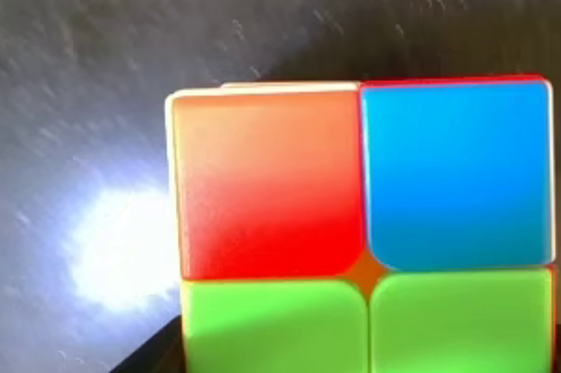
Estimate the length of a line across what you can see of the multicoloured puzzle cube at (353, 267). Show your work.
True size ≈ 4.8 cm
Opposite edges: (183, 272), (553, 262)
Apparent size = √((553 − 183)² + (272 − 262)²) = 370 px
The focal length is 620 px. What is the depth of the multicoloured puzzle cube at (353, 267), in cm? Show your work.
Distance = focal length × true size ÷ apparent size = 620 × 4.8 ÷ 370 = 8.0 cm
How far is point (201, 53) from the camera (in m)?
0.13
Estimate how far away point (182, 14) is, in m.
0.13
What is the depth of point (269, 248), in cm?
8.0
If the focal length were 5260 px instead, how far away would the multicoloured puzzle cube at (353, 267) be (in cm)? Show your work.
Distance = focal length × true size ÷ apparent size = 5260 × 4.8 ÷ 370 = 68.2 cm
